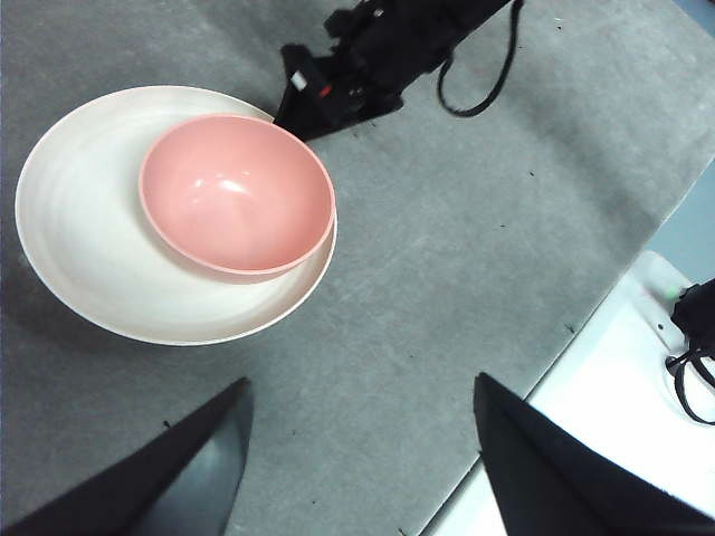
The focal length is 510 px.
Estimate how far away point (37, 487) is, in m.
0.267
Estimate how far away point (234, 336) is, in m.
0.304
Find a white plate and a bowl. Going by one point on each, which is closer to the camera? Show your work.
White plate: at (93, 248), depth: about 31.0 cm
Bowl: at (237, 194), depth: about 36.5 cm
Compare the depths: 31.0 < 36.5
Closer to the camera: white plate
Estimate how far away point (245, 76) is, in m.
0.437
